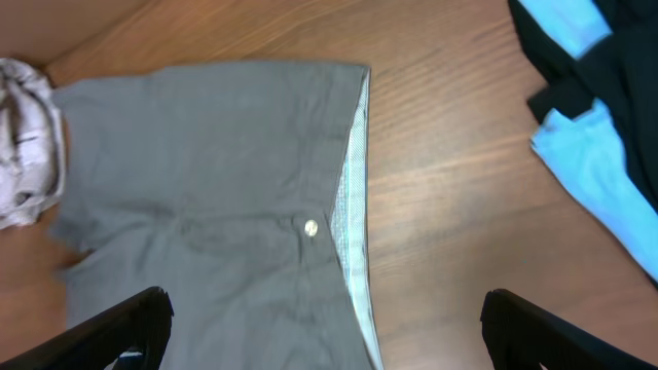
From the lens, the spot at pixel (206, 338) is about 45.1 cm away.
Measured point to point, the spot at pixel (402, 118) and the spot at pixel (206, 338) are 38.6 cm apart.
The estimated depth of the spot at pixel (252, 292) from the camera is 43.2 cm.
